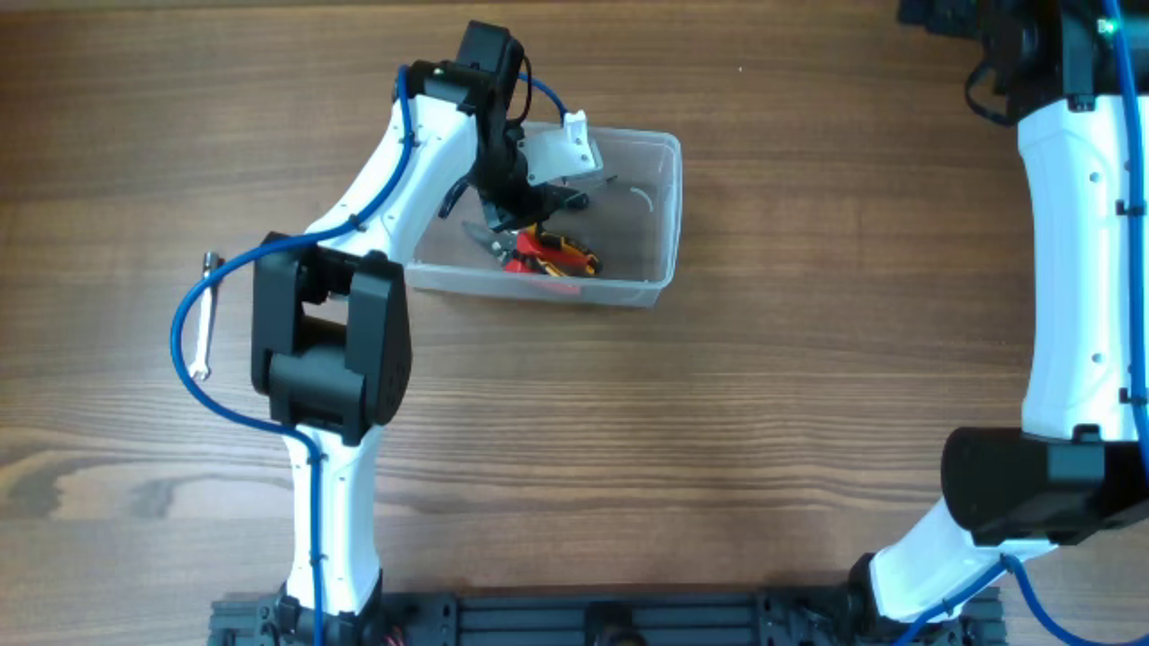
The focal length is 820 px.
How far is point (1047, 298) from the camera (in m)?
0.454
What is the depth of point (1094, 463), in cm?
41.2
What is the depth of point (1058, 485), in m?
0.414
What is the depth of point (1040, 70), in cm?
44.3
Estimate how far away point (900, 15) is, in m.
0.632
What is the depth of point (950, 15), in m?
0.598
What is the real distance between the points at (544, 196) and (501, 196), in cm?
4.3
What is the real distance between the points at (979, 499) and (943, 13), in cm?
35.2
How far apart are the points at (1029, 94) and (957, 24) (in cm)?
17.5
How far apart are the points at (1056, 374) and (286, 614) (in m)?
0.588
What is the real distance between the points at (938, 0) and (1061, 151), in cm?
21.7
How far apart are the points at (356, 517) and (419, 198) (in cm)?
25.0
